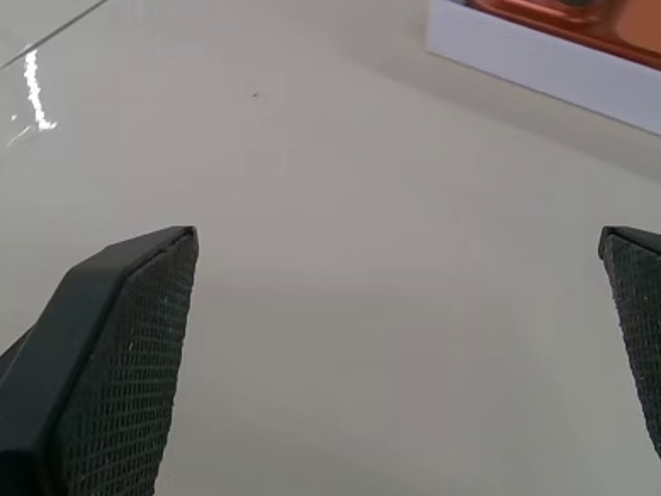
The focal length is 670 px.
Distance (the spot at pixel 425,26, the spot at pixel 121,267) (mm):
178
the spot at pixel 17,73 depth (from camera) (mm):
212
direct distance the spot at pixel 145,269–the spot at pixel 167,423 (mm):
21
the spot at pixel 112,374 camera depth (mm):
70
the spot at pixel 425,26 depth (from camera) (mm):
227
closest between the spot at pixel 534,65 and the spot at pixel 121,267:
spot at pixel 121,267
